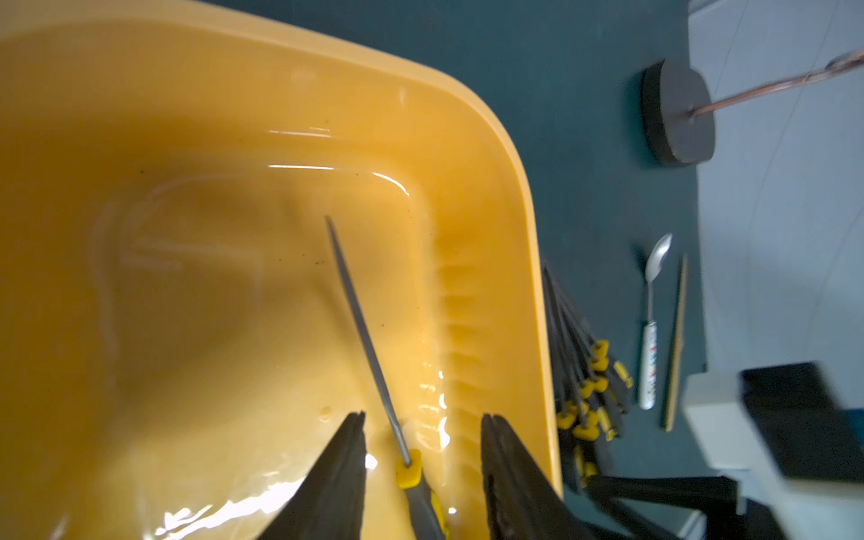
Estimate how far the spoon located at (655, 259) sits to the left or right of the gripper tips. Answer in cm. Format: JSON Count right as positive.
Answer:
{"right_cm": 25.2}
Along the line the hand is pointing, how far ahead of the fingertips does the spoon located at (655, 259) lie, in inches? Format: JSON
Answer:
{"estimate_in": 9.4}
